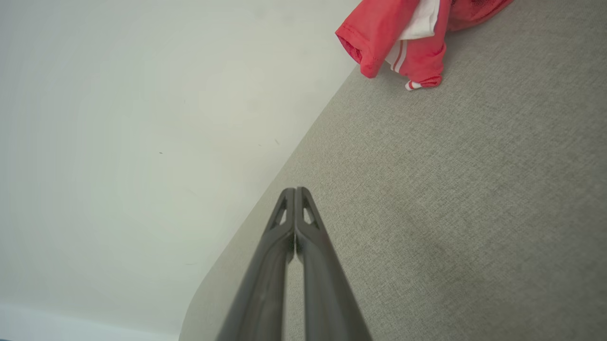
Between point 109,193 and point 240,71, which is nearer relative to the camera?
point 240,71

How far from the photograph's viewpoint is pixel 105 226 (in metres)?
0.699

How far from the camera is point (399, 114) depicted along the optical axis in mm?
249

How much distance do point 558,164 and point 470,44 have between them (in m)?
0.146

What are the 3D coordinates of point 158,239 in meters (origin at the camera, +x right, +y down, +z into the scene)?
(-0.472, 0.167, 0.749)

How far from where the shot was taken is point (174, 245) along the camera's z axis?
30.33 inches

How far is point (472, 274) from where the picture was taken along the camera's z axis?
13.2 centimetres

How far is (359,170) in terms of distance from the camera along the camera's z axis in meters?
0.266

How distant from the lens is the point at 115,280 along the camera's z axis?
31.88 inches

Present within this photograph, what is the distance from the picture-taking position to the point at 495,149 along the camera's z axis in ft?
0.493

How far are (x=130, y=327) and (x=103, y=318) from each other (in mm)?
115

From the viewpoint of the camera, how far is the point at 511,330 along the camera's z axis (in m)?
0.109

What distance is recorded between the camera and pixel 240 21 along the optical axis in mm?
496

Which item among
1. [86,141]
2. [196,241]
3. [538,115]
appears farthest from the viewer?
[196,241]

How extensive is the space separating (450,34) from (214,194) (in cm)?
65.0

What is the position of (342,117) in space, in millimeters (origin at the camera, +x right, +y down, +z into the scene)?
(62, -114, 374)

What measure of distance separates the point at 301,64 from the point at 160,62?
1.044 ft

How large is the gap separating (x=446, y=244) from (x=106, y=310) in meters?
1.216

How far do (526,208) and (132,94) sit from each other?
711 mm

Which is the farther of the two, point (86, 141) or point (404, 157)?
point (86, 141)

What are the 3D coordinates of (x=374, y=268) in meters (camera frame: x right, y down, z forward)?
(0.057, 0.064, 0.186)

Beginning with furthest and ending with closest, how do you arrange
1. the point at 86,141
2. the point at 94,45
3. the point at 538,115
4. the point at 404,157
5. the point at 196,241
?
1. the point at 196,241
2. the point at 86,141
3. the point at 94,45
4. the point at 404,157
5. the point at 538,115
